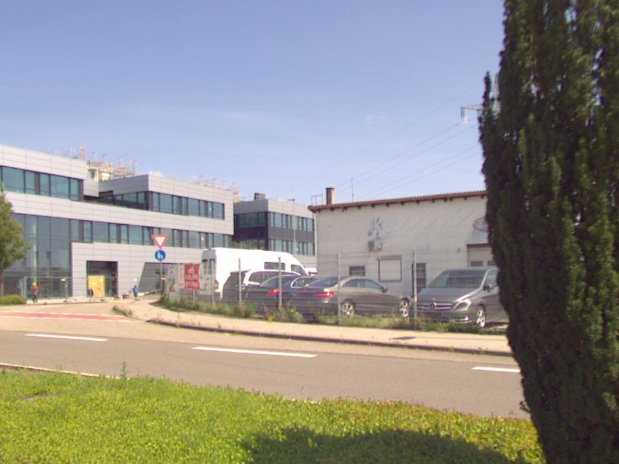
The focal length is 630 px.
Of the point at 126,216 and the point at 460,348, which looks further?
the point at 126,216

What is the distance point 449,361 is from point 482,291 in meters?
3.75

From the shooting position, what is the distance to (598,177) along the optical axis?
338cm

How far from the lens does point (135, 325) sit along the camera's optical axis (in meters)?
21.3

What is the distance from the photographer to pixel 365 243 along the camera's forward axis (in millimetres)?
39643

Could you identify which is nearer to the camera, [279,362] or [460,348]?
[279,362]

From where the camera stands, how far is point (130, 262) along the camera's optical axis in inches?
2904

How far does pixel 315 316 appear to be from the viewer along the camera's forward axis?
17594mm

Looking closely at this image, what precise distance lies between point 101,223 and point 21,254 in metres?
30.7

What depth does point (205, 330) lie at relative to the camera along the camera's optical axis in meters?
17.5

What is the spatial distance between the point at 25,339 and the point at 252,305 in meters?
6.96

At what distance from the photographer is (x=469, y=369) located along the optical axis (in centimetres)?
989

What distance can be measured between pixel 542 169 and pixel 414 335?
1155cm

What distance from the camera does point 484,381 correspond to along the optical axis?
341 inches

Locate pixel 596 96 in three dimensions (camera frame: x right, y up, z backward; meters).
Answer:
(1.46, 0.66, -3.29)

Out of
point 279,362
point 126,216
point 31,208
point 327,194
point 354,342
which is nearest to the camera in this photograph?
point 279,362

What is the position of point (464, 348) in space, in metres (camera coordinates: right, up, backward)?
(2.98, -2.19, -12.08)

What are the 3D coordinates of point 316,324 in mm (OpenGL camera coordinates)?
(180, -2562, -17672)

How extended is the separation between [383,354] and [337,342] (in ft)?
6.42

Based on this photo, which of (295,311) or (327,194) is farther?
(327,194)

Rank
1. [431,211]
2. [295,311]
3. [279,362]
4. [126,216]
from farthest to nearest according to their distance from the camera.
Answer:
1. [126,216]
2. [431,211]
3. [295,311]
4. [279,362]

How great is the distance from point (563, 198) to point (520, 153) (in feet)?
1.34

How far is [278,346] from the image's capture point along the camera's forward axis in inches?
542
